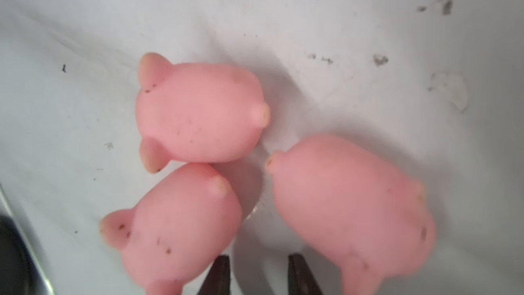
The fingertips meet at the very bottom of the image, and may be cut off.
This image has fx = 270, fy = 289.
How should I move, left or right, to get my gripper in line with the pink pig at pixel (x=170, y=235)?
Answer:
left
